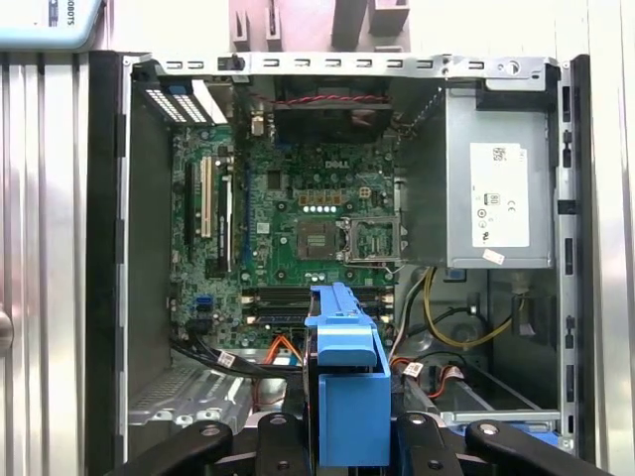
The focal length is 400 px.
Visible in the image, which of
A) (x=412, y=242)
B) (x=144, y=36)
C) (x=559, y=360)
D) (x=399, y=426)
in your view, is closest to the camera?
(x=399, y=426)

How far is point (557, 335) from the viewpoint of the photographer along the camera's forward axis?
28.7 centimetres

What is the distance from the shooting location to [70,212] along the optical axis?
44.6cm

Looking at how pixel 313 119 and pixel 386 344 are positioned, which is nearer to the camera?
pixel 313 119

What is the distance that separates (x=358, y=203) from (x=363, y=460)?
1.098 feet

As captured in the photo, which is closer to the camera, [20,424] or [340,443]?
[340,443]

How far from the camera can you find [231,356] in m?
0.352

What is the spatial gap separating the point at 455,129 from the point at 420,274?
189 millimetres

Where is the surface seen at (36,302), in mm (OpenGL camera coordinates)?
(-317, -69, -443)

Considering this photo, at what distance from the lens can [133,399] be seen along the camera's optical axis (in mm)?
292

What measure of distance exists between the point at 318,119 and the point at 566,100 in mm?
183

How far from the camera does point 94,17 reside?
0.425m

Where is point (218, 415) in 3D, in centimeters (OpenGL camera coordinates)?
(-7.1, -12.7, -28.9)

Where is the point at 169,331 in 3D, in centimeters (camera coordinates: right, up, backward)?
(-15.3, -9.4, -41.2)

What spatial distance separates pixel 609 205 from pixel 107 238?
1.726ft

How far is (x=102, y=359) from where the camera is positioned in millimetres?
269

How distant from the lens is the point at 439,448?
0.321 ft

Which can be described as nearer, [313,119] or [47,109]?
[313,119]

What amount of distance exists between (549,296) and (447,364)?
0.156 metres

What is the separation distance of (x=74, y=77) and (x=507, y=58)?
0.455m

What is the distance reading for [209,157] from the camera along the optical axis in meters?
0.417

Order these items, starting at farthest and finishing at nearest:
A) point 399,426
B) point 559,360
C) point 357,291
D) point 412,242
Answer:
point 357,291 > point 412,242 > point 559,360 > point 399,426

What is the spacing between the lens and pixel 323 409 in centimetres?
11.5
